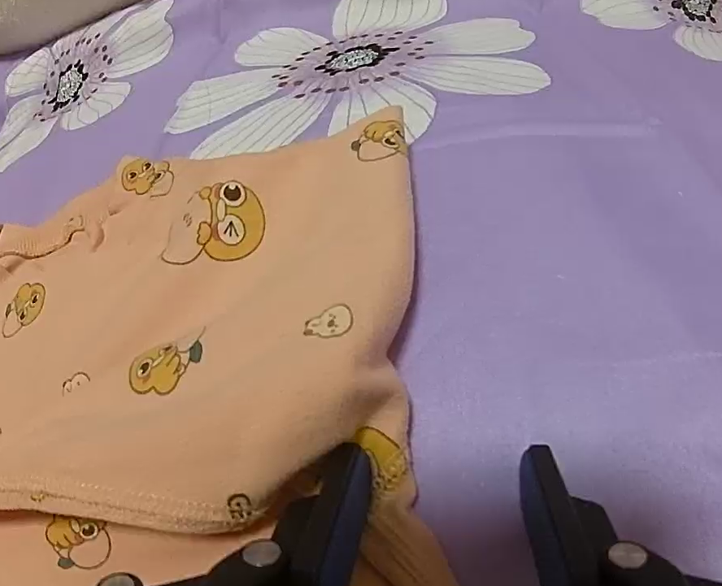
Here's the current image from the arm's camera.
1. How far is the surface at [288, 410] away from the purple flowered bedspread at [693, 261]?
14 cm
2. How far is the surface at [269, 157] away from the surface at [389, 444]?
13 cm
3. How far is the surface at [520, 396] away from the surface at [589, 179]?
11 cm
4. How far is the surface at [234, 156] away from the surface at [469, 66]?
15 cm
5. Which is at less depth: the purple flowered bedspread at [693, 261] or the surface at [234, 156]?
the purple flowered bedspread at [693, 261]
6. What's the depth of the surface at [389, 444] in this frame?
12 cm
